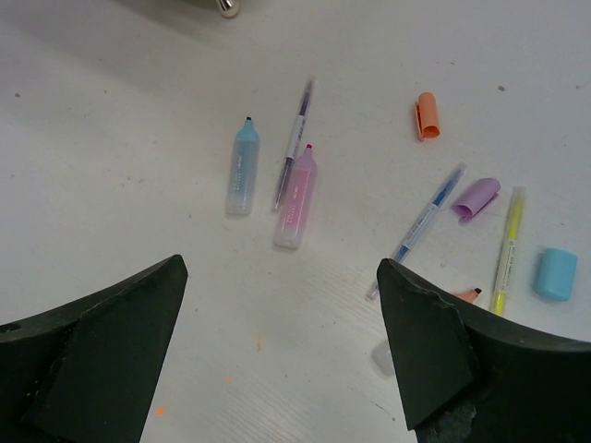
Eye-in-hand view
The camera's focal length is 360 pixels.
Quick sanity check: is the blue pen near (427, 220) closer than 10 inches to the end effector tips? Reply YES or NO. YES
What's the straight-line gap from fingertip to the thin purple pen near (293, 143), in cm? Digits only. 22.9
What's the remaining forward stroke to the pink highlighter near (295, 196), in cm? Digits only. 15.0
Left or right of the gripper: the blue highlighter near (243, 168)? left
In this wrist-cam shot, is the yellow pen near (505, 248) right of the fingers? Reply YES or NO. YES
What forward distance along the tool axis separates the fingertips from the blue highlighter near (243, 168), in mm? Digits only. 179
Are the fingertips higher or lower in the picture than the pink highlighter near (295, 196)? lower
